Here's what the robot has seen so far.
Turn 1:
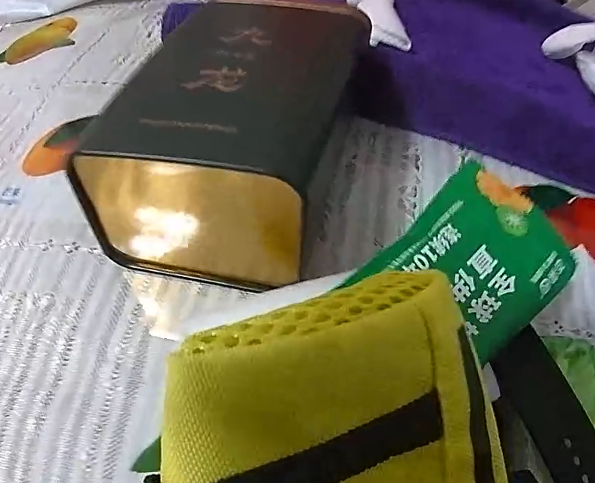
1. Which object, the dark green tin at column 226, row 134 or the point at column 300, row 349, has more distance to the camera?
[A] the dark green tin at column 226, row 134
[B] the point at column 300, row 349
[A]
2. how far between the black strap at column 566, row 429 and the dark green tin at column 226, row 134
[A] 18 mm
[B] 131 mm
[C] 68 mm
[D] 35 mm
[B]
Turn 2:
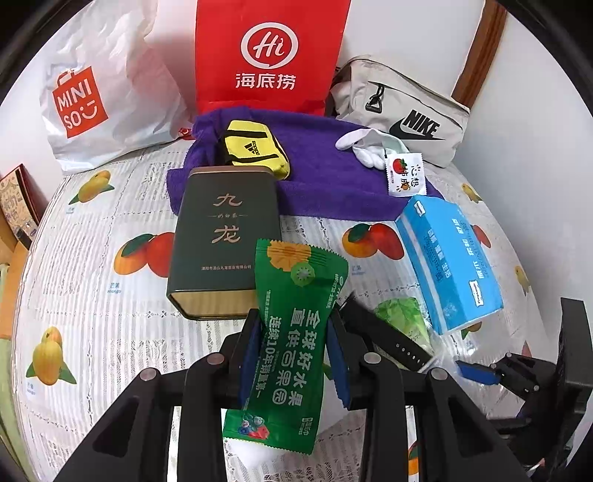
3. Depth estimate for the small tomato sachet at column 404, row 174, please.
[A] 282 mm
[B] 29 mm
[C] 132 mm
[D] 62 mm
[A]
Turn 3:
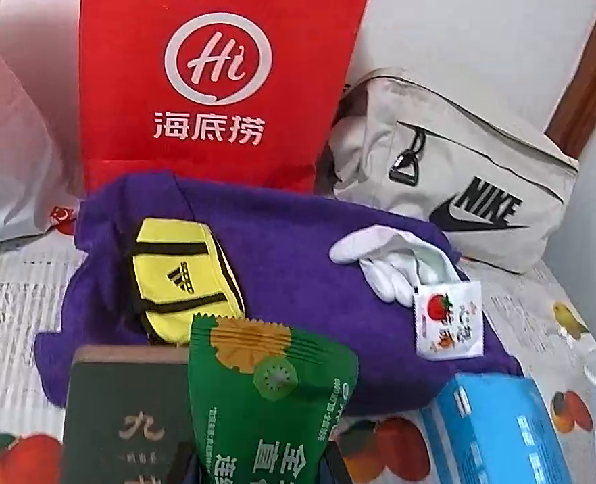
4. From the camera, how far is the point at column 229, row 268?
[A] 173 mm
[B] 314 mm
[B]
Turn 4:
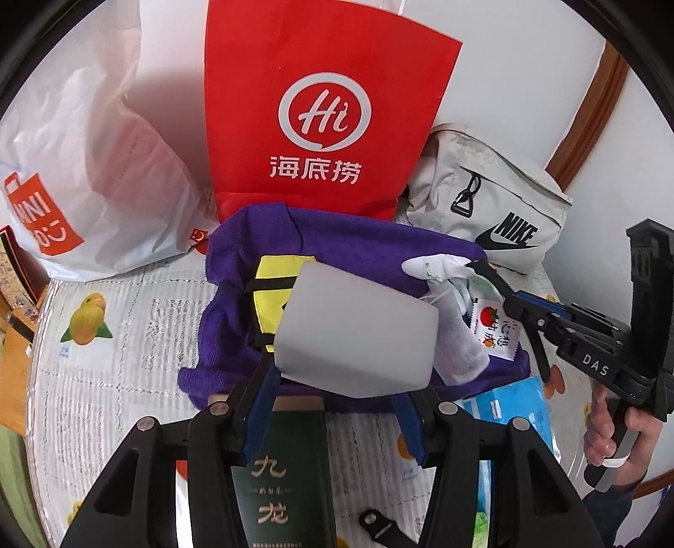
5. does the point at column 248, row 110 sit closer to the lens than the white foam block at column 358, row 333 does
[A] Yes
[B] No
[B]
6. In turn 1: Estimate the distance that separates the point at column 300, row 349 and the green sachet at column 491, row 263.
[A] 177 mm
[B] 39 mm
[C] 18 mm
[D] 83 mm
[D]
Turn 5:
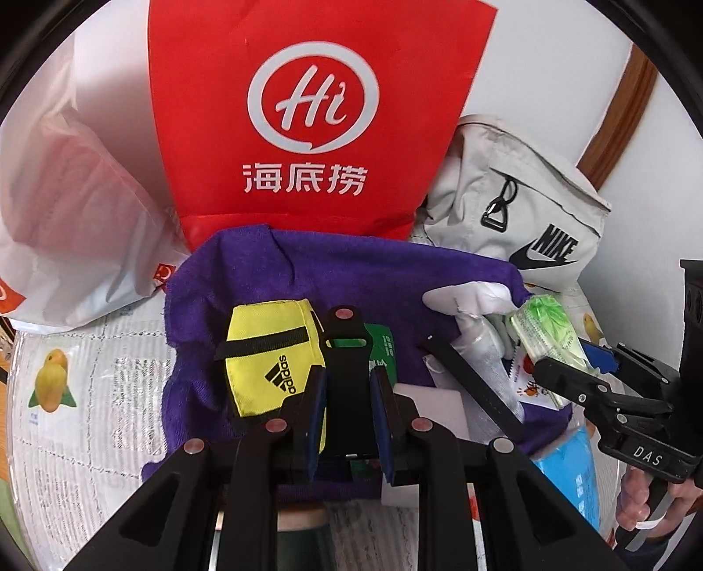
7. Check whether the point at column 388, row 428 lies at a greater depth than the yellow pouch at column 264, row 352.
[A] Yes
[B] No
[B]
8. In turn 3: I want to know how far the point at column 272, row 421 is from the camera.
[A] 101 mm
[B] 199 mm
[A]
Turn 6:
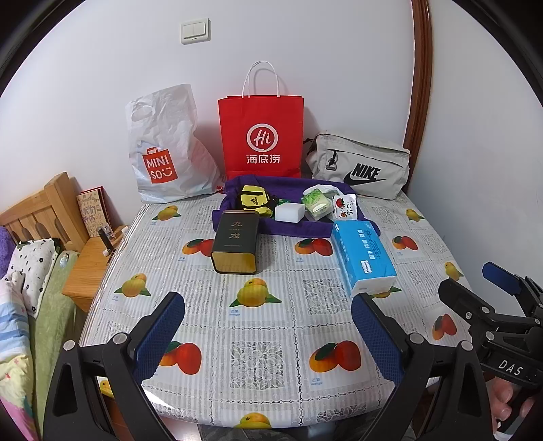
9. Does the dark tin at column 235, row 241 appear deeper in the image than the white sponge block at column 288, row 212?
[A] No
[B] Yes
[A]
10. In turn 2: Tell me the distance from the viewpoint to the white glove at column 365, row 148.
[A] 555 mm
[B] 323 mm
[B]
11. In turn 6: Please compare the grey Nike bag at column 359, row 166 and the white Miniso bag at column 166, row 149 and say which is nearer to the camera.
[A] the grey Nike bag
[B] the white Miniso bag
[B]
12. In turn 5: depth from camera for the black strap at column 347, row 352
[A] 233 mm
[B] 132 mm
[B]
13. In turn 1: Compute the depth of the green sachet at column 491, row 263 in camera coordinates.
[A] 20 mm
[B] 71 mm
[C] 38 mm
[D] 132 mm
[D]
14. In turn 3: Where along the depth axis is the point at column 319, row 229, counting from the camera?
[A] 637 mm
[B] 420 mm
[B]
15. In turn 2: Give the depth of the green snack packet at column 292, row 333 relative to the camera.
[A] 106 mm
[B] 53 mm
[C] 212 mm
[A]
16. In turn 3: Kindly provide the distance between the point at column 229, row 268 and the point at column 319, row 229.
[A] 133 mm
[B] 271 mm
[A]
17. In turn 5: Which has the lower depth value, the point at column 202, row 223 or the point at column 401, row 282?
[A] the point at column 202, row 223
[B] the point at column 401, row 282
[A]
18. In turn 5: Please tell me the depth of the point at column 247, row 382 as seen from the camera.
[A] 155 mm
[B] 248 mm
[A]
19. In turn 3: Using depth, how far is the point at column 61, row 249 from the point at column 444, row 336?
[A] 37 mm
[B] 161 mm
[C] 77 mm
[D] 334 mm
[D]
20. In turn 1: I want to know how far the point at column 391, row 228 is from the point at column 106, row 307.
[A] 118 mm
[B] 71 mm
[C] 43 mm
[A]
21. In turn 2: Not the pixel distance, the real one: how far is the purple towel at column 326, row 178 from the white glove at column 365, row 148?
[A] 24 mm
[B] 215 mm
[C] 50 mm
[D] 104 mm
[D]
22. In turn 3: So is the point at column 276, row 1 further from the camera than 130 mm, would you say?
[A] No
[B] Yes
[B]
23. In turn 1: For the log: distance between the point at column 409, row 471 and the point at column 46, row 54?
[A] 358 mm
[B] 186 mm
[A]
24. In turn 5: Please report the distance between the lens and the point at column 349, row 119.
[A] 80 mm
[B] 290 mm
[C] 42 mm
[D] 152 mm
[D]
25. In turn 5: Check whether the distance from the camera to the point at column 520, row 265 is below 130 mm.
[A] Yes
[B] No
[B]
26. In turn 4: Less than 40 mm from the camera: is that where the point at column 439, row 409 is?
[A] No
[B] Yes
[A]
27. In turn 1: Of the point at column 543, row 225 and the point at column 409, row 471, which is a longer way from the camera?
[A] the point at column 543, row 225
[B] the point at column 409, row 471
[A]
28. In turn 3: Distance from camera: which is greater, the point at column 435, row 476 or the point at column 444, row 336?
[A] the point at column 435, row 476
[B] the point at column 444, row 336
[B]
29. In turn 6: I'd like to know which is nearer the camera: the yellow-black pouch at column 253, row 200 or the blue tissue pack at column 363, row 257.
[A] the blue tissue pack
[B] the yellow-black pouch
[A]
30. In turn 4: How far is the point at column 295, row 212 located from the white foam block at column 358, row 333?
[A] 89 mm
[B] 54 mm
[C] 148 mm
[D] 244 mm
[D]
